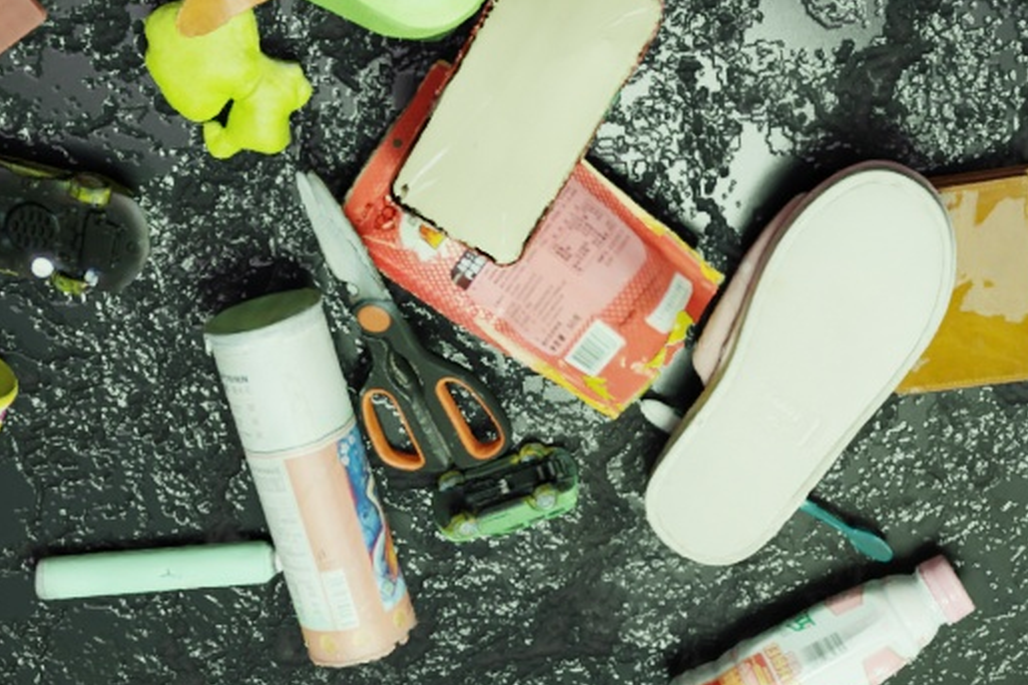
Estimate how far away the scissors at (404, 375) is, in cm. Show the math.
Edges: (297, 177), (510, 446)
True size parallel to the image plane: about 19.7 cm
Size in pixels = sqrt((510 - 297)^2 + (446 - 177)^2) = 343 px
Focal length: about 1830 px
Distance = focal length * true size / size in pixels = 1830 * 19.7 / 343 = 105.1 cm
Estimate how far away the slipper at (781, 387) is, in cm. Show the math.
Edges: (930, 182), (659, 542)
True size parallel to the image plane: about 26.4 cm
Size in pixels = sqrt((930 - 659)^2 + (542 - 182)^2) = 451 px
Distance = focal length * true size / size in pixels = 1830 * 26.4 / 451 = 107.1 cm
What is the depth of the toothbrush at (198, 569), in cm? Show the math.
Edges: (35, 573), (383, 564)
True size parallel to the image plane: about 21.6 cm
Size in pixels = sqrt((383 - 35)^2 + (573 - 564)^2) = 348 px
Distance = focal length * true size / size in pixels = 1830 * 21.6 / 348 = 113.6 cm
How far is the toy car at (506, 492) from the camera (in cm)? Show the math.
Edges: (435, 515), (578, 465)
True size parallel to the image plane: about 9.2 cm
Size in pixels = sqrt((578 - 435)^2 + (515 - 465)^2) = 151 px
Distance = focal length * true size / size in pixels = 1830 * 9.2 / 151 = 111.5 cm
